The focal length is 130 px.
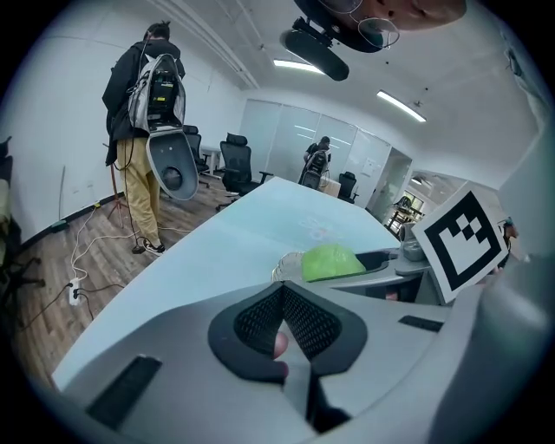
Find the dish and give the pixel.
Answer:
[285, 265]

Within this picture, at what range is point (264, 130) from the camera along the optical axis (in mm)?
3043

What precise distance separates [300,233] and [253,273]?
0.19m

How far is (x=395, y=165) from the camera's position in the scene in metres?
3.24

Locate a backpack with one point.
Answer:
(146, 94)

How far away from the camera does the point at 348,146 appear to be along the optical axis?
2.91m

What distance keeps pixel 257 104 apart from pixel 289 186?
3479 mm

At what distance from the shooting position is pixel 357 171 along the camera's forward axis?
3109 mm

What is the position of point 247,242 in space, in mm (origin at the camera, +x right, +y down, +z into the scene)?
(-66, 47, 263)

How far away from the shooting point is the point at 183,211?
4.768 ft

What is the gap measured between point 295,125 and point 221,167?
7.202ft

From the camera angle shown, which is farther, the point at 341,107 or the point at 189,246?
the point at 341,107

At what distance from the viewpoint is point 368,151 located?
9.353 ft

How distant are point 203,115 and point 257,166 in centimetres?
183.2

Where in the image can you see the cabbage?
(331, 259)

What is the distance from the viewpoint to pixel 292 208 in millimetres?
506

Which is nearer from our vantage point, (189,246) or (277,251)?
(189,246)

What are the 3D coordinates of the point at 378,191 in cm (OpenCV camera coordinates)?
(338.8, -98.1, 380.8)

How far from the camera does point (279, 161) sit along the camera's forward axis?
3.32 metres

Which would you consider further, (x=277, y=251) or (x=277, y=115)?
(x=277, y=115)
